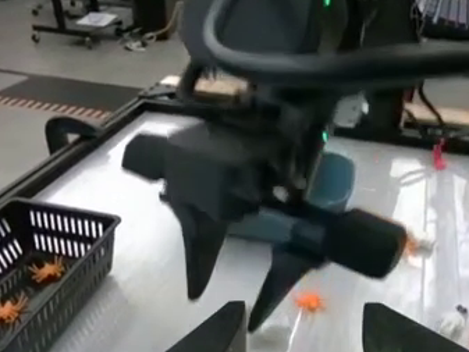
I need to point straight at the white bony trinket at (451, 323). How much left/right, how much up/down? 13.6 cm right, then 12.5 cm down
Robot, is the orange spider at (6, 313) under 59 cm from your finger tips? yes
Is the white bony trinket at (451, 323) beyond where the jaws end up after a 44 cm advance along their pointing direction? no
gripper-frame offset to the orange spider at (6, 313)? 21.8 cm left, then 12.0 cm down, then 22.0 cm forward
